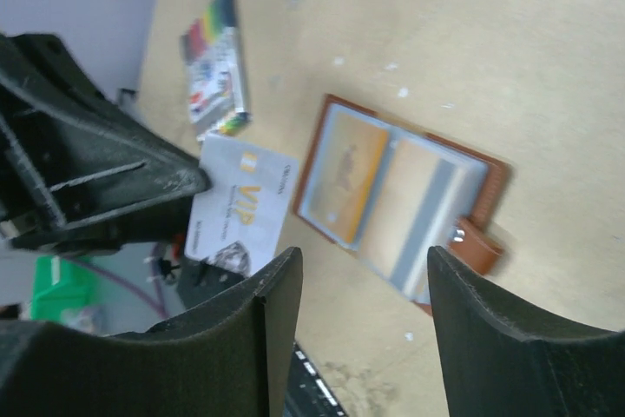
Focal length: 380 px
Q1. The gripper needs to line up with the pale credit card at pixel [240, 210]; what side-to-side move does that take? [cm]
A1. 7.4 cm left

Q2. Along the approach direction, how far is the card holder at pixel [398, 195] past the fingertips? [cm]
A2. around 8.0 cm

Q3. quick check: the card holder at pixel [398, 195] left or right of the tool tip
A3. right

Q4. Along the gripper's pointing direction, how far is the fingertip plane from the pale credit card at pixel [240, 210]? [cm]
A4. around 5.9 cm

